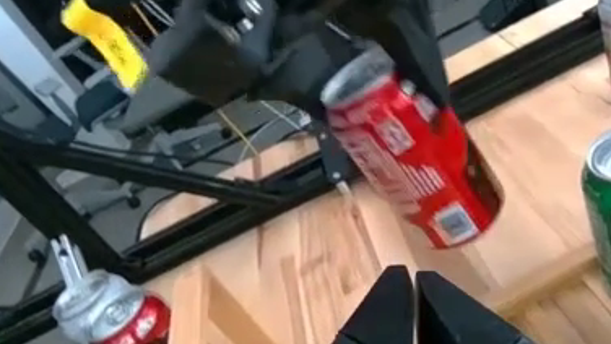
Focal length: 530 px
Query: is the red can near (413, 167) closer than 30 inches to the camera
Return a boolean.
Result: True
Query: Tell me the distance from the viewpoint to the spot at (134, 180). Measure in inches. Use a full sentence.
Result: The z-distance from the camera to the spot at (134, 180) is 24.6 inches.
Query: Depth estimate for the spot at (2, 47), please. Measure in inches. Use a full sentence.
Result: The spot at (2, 47) lies at roughly 123.9 inches from the camera.
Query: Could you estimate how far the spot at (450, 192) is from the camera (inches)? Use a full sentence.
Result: From the lens, the spot at (450, 192) is about 12.0 inches away.
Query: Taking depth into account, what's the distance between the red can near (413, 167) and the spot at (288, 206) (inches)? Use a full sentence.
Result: Going straight from the red can near (413, 167) to the spot at (288, 206) covers 14.8 inches.
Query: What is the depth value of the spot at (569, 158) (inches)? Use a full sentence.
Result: Along the camera's viewing axis, the spot at (569, 158) is 19.4 inches out.
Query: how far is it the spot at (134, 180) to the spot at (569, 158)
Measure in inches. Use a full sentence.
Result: The distance separating the spot at (134, 180) and the spot at (569, 158) is roughly 18.6 inches.
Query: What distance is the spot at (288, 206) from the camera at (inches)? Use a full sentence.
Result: The range from the camera to the spot at (288, 206) is 26.0 inches.
